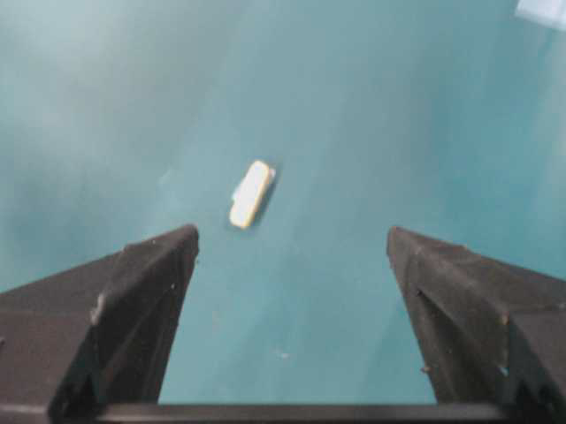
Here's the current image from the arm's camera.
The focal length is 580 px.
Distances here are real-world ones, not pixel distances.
- Distance from the spot at <472, 243> to the spot at <94, 257>? No need to be exact.
- The estimated distance from the spot at <472, 243> to the spot at <94, 257> is 0.14 m.
- Find the real distance, not the image one, between the spot at <57, 156> and the spot at <102, 305>. No need to be exact.
- The spot at <57, 156> and the spot at <102, 305> are 0.14 m apart.
- Measure the straight-line distance from the spot at <83, 143> to the spot at <325, 96>. No need to be exact.
- The estimated distance from the spot at <325, 96> to the spot at <83, 143> is 0.09 m.
- What is the distance between the camera and the spot at <325, 96>? No need to be exact.
- The distance from the camera to the spot at <325, 96> comes out to 0.22 m.
- does the spot at <472, 243> sit further than 0.1 m away from the lens
Reply YES or NO.
- YES.
- Give me the depth of the spot at <83, 143>. No need to be exact.
- From the lens, the spot at <83, 143> is about 0.21 m away.
